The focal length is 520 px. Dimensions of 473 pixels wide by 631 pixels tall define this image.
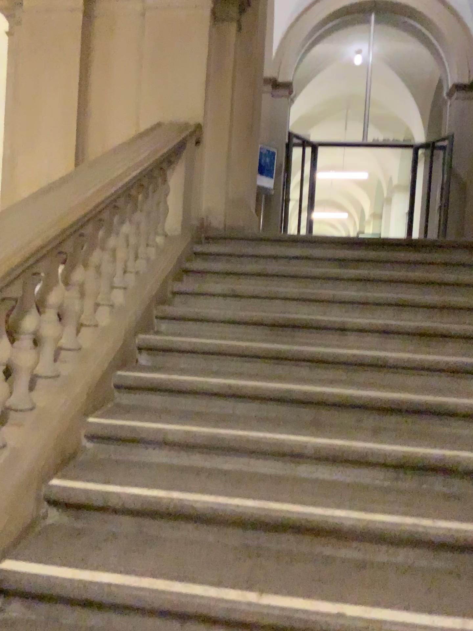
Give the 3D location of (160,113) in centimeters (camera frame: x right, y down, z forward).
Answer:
(-64, -165, 429)

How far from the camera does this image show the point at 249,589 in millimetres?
1590

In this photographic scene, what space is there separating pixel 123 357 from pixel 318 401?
1038 mm

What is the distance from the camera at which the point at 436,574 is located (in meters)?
1.74

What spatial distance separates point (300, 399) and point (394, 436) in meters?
0.47

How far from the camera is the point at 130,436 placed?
2240 mm

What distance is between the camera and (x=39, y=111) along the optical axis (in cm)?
435

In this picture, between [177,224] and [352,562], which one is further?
[177,224]

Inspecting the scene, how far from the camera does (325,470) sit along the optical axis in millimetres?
2121

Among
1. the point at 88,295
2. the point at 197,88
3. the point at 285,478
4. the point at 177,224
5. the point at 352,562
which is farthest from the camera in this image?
the point at 197,88

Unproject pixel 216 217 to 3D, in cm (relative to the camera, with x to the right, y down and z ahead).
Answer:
(-18, -83, 446)

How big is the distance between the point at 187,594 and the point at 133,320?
5.35 ft

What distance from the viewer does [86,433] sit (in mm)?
2270

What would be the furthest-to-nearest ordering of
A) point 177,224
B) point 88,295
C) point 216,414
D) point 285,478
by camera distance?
1. point 177,224
2. point 88,295
3. point 216,414
4. point 285,478

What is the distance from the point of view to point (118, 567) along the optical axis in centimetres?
166

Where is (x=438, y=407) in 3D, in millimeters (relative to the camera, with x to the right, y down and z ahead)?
(934, 432, 2424)

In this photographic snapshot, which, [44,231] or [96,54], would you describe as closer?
[44,231]

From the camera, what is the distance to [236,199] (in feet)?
14.9

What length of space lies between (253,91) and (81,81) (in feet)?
4.85

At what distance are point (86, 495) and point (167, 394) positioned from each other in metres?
0.72

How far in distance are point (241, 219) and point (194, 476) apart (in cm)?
286

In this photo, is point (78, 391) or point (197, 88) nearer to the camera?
point (78, 391)

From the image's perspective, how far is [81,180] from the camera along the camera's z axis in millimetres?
2643
